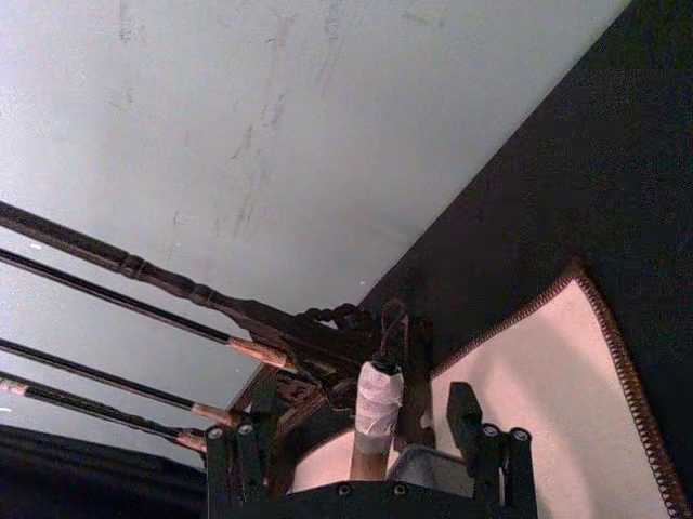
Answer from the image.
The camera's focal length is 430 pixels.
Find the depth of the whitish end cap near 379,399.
14.0 cm
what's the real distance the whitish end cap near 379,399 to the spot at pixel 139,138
33.3 cm
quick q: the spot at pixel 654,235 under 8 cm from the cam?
nope
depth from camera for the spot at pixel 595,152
23.4 cm
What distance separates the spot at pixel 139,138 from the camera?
36.8 cm
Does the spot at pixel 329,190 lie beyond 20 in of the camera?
nope
